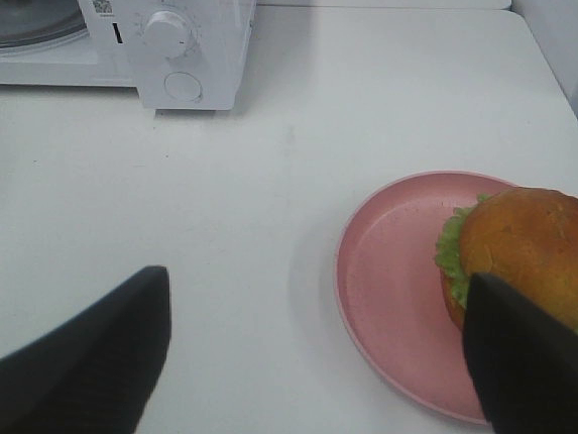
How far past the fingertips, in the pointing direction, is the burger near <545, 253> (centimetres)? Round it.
17 cm
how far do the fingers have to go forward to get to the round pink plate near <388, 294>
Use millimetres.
230 mm
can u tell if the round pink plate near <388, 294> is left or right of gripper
right
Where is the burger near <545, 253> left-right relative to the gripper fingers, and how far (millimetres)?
right 132 mm
